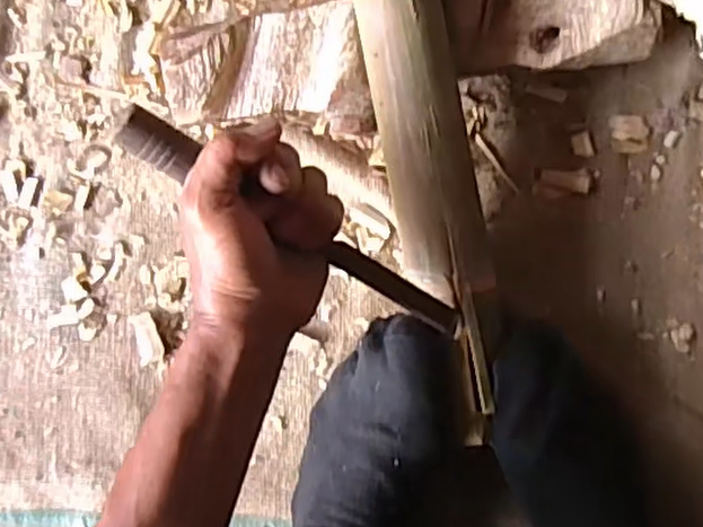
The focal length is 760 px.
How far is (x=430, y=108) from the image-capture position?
0.469 m

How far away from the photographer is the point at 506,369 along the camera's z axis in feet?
1.625

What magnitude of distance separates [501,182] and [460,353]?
132 mm

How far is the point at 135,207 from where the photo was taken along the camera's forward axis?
1.868 ft

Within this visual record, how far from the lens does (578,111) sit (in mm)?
546

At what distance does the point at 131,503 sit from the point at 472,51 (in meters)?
0.343

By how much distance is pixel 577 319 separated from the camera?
1.814ft

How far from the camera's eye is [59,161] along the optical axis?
0.569 meters

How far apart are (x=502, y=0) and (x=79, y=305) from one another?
1.231 ft

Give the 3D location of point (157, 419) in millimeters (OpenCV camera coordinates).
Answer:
(-99, 77, 387)

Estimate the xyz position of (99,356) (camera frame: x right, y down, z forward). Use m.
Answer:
(-0.190, 0.068, 0.570)

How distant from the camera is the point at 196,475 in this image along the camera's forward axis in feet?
1.253

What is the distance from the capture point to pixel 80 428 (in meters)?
0.570

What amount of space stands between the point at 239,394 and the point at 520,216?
0.253 meters

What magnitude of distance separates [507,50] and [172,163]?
243mm

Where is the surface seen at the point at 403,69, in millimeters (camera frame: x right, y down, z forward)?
(31, -121, 467)

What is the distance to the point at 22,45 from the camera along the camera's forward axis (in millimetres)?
568
